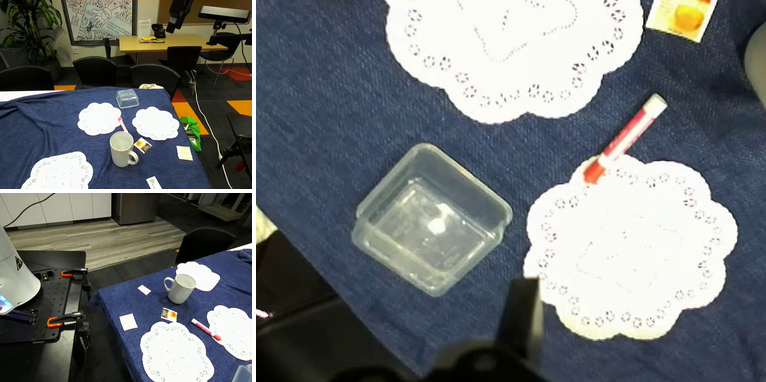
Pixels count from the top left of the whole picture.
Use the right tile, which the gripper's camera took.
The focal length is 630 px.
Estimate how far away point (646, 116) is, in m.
0.636
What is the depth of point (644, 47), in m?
0.609
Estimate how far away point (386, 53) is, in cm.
60.1
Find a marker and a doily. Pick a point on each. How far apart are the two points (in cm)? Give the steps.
Marker: at (621, 139), depth ≈ 64.9 cm
Doily: at (630, 253), depth ≈ 73.9 cm
Difference across the image ≈ 12.3 cm
Depth difference = 73.9 - 64.9 = 9.0 cm
Straight-line distance = √(difference across the image² + depth difference²) = √(12.3² + 9.0²) = 15.2 cm
